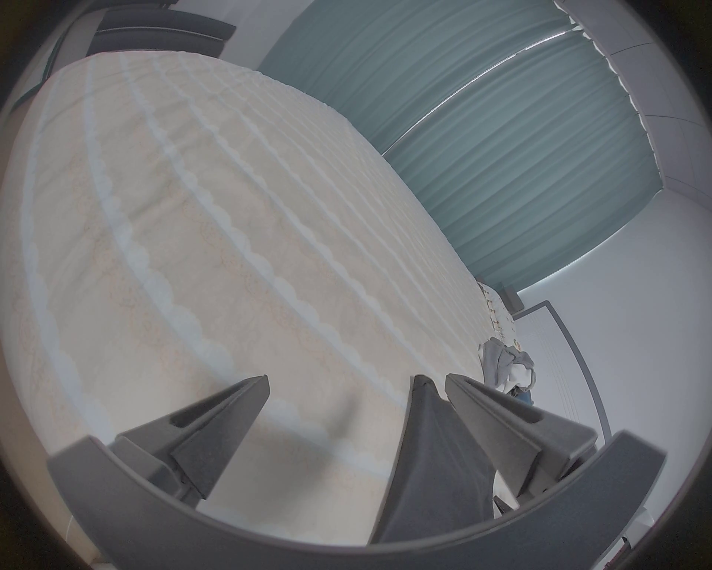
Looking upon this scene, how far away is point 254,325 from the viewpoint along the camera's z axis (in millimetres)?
126

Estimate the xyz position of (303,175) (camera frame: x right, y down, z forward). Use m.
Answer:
(-0.079, -0.169, 0.268)

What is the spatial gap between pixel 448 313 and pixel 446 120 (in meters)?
1.477

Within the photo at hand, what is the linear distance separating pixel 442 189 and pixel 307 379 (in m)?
1.624

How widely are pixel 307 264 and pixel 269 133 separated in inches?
10.46

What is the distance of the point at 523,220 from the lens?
120.1 cm

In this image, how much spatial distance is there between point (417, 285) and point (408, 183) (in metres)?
1.350

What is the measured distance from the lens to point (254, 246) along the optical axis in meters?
0.156

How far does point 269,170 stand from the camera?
21.7 centimetres

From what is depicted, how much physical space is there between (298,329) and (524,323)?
1.729 meters

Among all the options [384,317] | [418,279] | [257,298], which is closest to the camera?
[257,298]

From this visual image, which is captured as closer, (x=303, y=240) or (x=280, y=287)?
(x=280, y=287)

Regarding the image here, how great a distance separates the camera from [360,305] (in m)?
0.221

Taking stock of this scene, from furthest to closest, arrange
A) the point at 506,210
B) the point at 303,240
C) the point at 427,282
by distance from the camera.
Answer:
the point at 506,210 → the point at 427,282 → the point at 303,240

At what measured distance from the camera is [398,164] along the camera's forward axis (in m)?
1.347

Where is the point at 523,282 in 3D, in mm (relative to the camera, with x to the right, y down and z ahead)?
(1582, -23, 1450)

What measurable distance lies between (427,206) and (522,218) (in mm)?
814

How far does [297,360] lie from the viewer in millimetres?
137

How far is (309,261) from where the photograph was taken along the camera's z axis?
0.195 m

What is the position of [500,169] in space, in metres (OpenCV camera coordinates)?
(1.095, -0.863, 1.088)

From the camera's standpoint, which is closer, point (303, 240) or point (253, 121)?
point (303, 240)

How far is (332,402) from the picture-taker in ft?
0.455

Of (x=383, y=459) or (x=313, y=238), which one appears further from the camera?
(x=313, y=238)
